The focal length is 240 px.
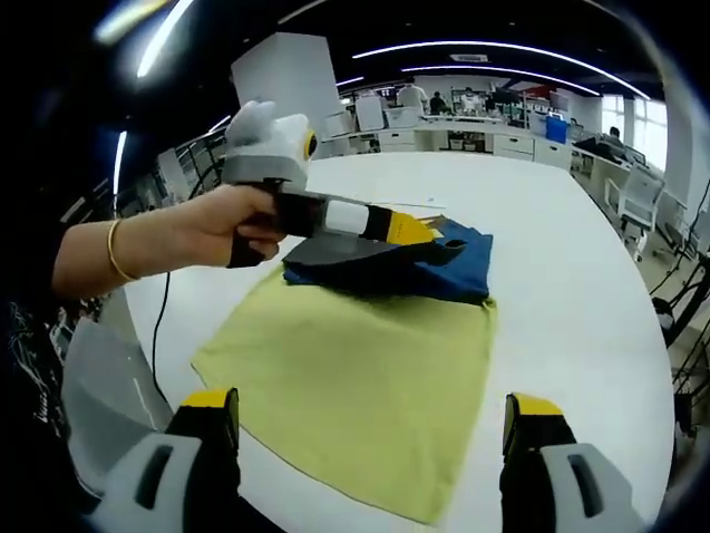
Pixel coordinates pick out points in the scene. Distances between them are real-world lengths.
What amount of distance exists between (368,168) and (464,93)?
5781 millimetres

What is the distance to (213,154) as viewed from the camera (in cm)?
502.7

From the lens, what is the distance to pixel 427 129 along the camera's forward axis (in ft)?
6.365

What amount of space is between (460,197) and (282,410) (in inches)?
21.11

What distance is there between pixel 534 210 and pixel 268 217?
0.524 meters

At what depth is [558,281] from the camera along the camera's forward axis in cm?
24.0

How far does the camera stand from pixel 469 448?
13.1cm

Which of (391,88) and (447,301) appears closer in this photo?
(447,301)

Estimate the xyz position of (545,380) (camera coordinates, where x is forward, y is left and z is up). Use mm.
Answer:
(152, -185, -108)

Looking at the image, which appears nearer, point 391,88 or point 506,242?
point 506,242

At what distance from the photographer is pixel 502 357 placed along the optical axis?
18.9 centimetres

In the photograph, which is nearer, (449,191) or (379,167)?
(449,191)

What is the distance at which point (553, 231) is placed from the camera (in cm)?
33.0

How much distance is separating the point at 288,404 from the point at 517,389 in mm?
226

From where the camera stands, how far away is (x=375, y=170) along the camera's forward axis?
80.9 cm

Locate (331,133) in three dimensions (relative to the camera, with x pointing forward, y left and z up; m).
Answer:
(2.432, 0.289, 1.567)

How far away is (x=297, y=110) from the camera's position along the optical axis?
8.063 ft

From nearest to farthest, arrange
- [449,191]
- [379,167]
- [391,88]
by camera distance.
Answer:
[449,191]
[379,167]
[391,88]

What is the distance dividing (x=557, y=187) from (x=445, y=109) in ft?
17.993

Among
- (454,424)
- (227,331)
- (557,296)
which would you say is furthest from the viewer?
(227,331)

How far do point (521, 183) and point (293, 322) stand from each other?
2.257 feet

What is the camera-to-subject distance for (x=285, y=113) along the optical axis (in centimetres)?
238.6

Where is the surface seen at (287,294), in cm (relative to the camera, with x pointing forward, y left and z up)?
(33.9, 10.2, -4.1)
